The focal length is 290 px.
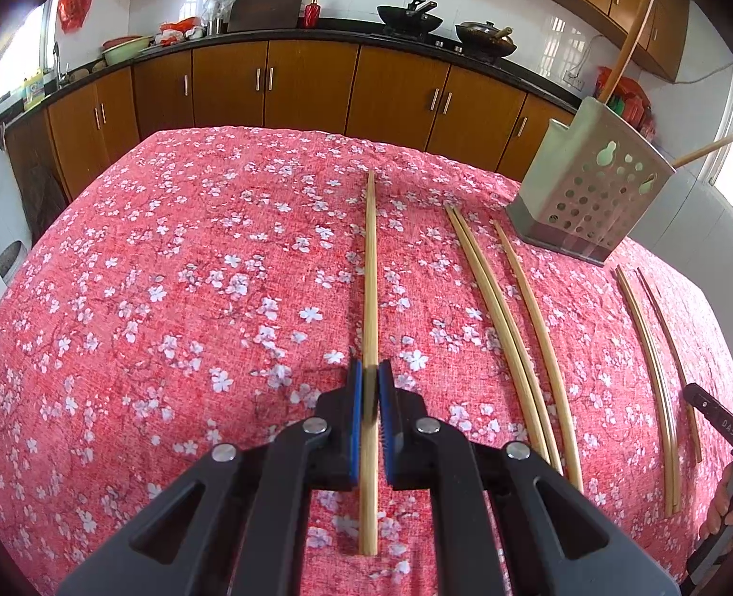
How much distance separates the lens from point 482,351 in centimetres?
14.9

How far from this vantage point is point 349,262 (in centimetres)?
17.3

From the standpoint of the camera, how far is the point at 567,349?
6.31 inches

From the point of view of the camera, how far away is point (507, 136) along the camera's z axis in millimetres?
1107

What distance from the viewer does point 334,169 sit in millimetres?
240

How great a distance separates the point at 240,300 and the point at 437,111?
1.279 meters

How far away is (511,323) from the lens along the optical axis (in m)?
0.158

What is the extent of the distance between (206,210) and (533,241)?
10.50 inches

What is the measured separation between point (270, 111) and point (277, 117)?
0.146 feet

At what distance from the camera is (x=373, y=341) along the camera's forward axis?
137mm

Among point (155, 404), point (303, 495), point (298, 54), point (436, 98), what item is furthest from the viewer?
point (436, 98)

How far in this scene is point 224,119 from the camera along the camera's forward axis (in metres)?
1.065

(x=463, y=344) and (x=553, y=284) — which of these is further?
(x=553, y=284)

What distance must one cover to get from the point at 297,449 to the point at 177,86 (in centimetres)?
157.5

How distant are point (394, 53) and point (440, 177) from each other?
1.037m

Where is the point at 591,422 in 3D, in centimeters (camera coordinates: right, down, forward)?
(13.8, 7.6, 12.8)

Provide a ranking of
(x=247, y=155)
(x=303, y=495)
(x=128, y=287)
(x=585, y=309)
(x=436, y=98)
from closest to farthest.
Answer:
(x=303, y=495) < (x=128, y=287) < (x=585, y=309) < (x=247, y=155) < (x=436, y=98)

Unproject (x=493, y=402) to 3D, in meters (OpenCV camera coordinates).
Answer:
(0.064, 0.052, 0.130)

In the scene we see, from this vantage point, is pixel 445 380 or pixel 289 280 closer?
pixel 445 380

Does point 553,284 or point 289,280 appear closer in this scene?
point 289,280

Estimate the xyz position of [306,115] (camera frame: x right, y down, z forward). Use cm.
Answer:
(-26.7, -80.3, 108.7)

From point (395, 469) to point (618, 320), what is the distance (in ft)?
0.833

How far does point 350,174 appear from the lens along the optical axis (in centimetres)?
24.0
